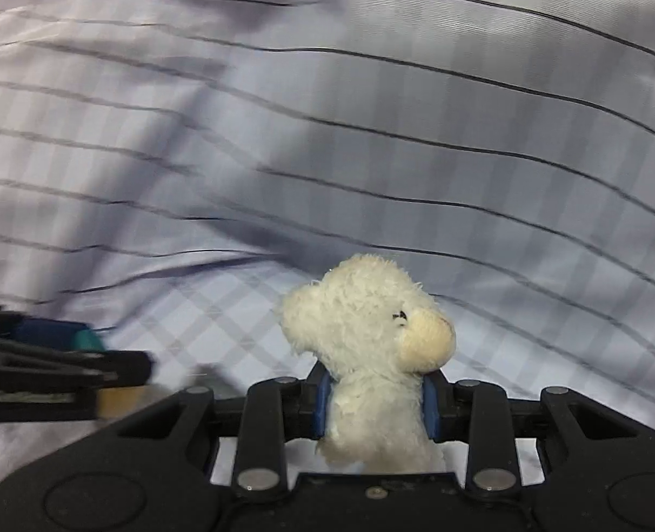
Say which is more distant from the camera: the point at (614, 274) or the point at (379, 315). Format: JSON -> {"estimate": "point at (614, 274)"}
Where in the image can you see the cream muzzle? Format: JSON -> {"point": [427, 341]}
